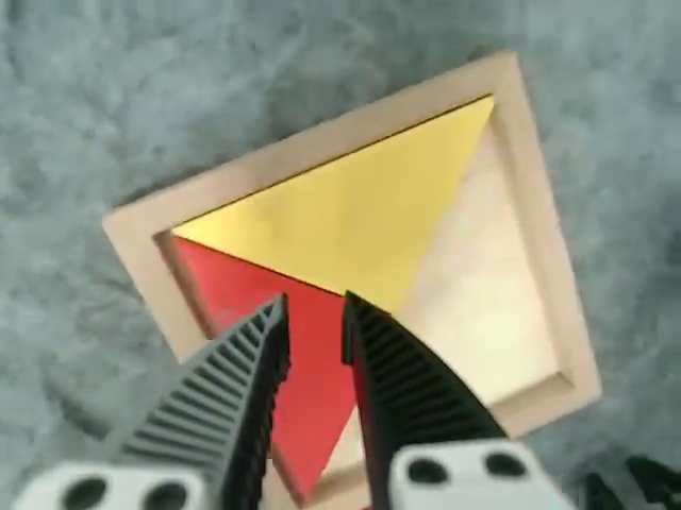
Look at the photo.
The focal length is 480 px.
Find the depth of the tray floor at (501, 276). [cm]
15 cm.
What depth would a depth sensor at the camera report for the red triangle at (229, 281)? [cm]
13 cm.
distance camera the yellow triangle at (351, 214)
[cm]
13 cm.
